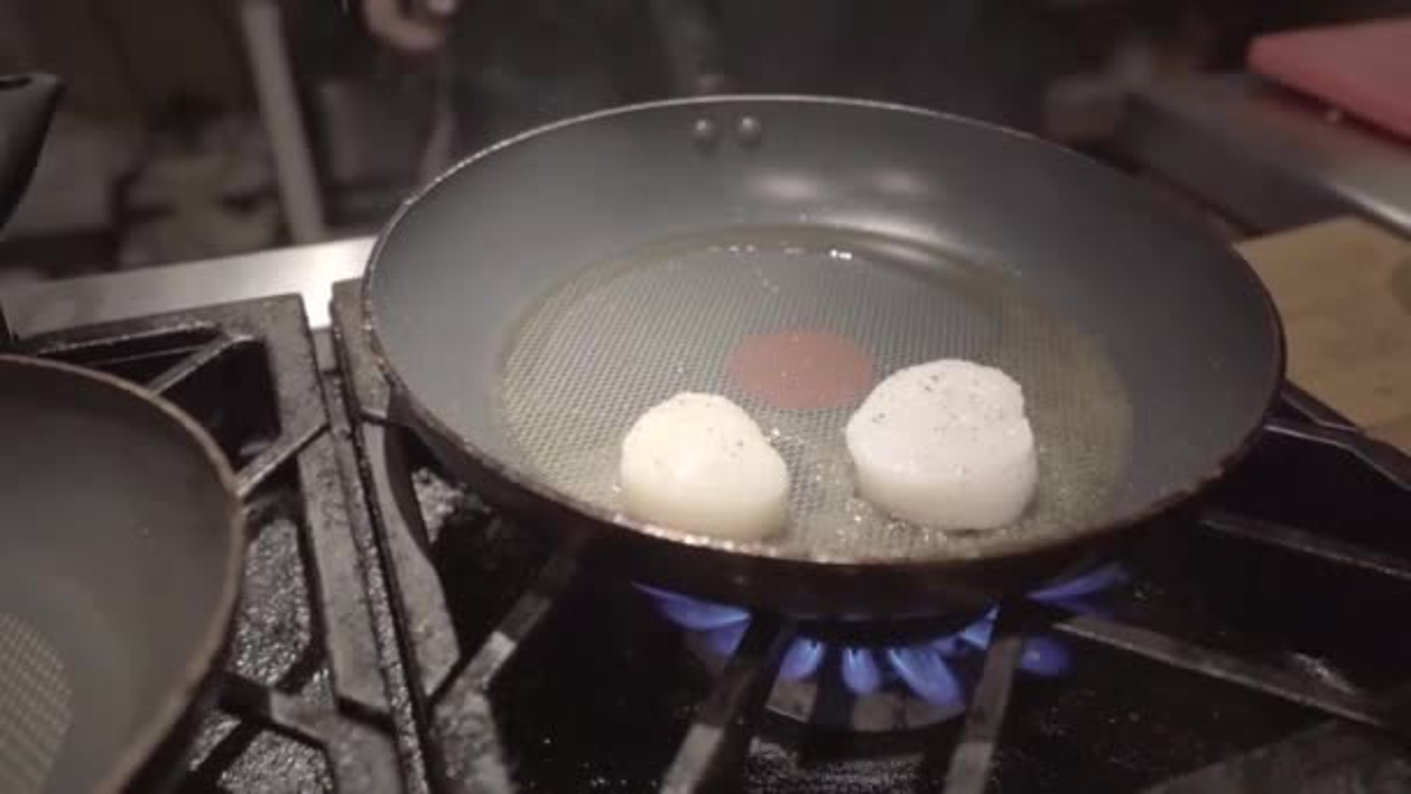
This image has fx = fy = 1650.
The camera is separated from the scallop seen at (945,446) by 48.1 centimetres.
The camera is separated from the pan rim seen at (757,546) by 40.2 centimetres.
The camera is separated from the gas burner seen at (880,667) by 48.7 centimetres.
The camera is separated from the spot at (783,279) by 59.9 centimetres.
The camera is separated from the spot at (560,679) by 48.2 centimetres.
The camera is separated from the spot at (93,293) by 60.2 centimetres.
